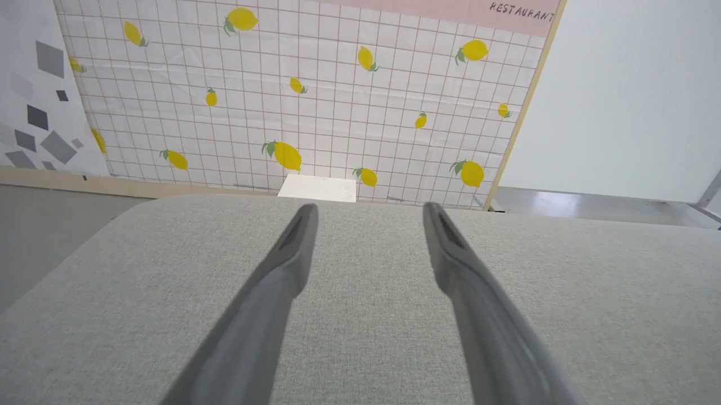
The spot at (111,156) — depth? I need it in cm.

84.5 cm

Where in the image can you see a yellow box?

no yellow box visible

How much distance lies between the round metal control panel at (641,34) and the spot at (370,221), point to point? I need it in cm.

no round metal control panel visible

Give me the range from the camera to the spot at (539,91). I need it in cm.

94.5 cm

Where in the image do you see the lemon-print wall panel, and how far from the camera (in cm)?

(315,101), 77.8 cm

